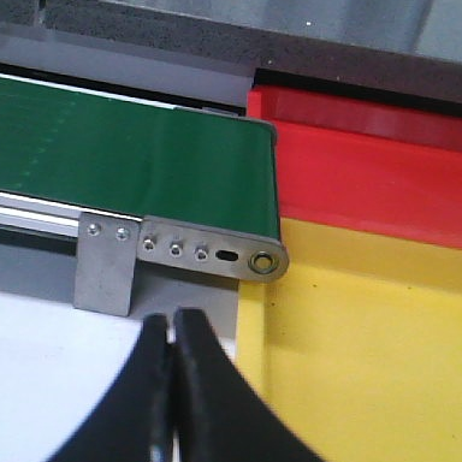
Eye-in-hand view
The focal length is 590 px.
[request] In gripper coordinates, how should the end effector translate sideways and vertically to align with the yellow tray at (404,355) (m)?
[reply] Right: 0.135m, down: 0.141m.
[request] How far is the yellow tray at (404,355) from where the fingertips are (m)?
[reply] 0.280m.
